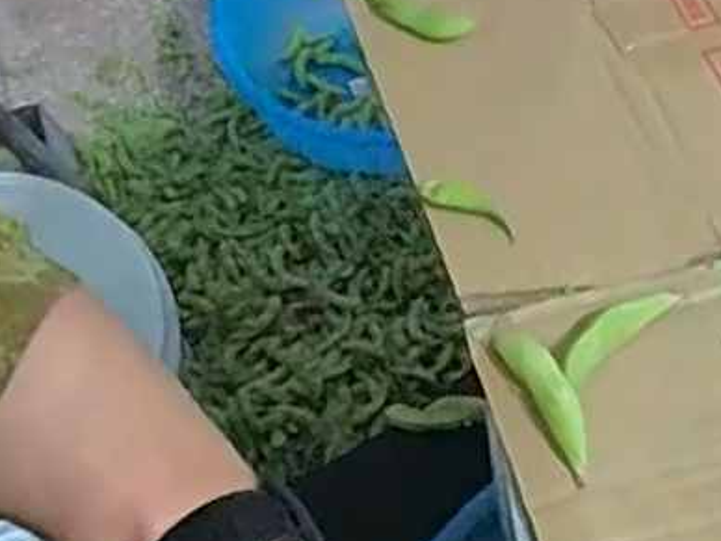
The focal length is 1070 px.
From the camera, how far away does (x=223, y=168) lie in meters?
1.350

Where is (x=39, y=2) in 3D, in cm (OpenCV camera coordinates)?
(-47.8, -39.9, 158.4)

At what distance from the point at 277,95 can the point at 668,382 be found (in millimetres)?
1078

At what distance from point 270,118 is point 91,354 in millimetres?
1106

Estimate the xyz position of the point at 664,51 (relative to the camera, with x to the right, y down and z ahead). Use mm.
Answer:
(145, -105, 503)

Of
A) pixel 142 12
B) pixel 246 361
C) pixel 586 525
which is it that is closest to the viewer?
pixel 586 525

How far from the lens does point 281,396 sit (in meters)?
1.110

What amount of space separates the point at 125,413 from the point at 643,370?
0.200 meters

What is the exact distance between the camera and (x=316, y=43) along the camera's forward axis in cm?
146.3

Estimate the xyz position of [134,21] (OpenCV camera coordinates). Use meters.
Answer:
(-0.328, -0.362, 1.541)

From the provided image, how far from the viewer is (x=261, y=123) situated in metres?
1.415

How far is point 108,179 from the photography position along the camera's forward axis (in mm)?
1358

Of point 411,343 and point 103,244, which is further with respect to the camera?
point 411,343

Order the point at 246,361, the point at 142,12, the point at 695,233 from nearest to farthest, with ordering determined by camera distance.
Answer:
the point at 695,233 → the point at 246,361 → the point at 142,12

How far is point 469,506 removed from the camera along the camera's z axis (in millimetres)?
571

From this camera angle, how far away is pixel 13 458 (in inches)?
12.73

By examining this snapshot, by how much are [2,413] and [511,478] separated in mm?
181

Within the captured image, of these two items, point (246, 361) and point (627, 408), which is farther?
point (246, 361)

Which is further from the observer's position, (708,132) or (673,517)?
(708,132)

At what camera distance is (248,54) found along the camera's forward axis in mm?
1387

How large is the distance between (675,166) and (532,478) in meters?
0.162

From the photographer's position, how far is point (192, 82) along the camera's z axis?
148.3cm
